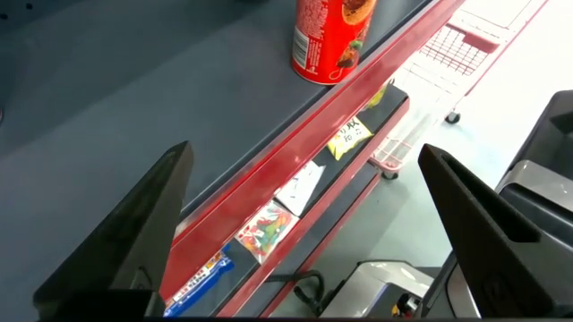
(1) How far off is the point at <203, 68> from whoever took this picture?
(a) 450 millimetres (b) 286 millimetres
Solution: b
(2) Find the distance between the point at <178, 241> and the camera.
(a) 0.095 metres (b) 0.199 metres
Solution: b
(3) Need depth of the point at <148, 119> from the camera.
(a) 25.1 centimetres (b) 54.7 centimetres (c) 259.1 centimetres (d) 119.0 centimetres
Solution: a
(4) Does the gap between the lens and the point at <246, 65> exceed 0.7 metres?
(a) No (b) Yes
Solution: a
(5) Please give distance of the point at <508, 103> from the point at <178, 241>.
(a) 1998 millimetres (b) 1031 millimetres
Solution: a
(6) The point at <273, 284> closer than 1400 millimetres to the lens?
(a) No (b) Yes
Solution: b
